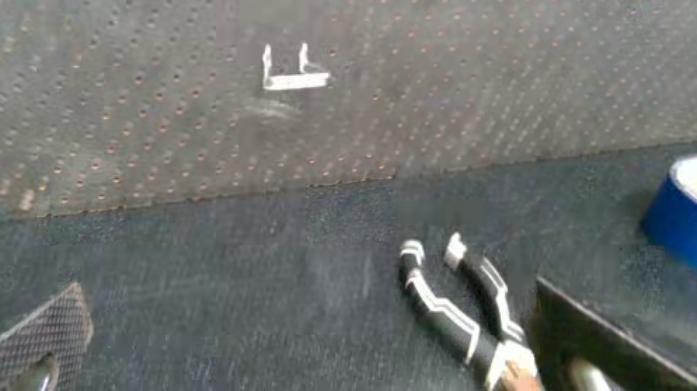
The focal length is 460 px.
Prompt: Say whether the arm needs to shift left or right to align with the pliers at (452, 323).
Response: Right, that's it.

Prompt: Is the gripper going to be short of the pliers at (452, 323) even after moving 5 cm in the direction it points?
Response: yes

